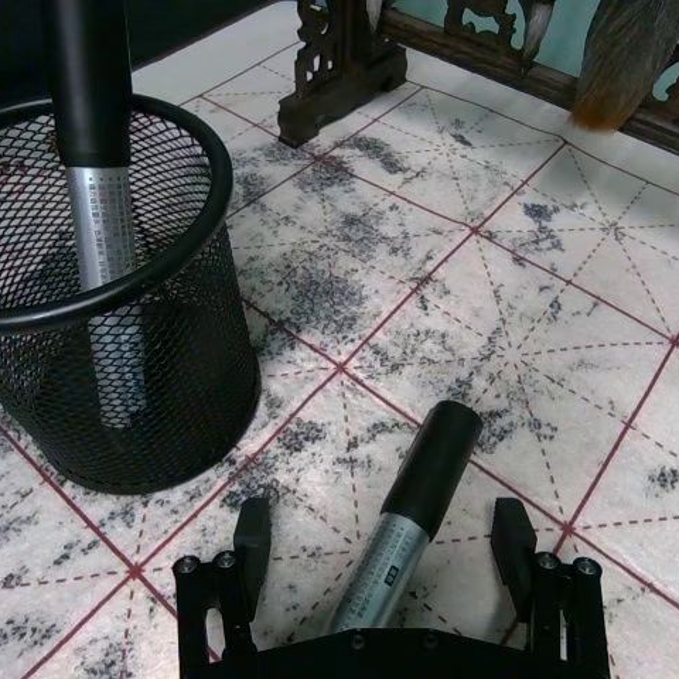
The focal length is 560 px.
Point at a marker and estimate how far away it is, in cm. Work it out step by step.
Pixel: (405, 531)
Edges: (381, 511), (435, 537)
Size in pixels = √((435 − 381)² + (537 − 511)²) = 60 px
Actual size ≈ 1.8 cm
Distance = focal length × actual size ÷ size in pixels = 560 × 1.8 ÷ 60 = 16.8 cm
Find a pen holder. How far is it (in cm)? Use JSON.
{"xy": [177, 384], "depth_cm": 15.8}
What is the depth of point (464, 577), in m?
0.17
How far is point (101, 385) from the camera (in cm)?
14.3
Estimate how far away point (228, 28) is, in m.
0.39
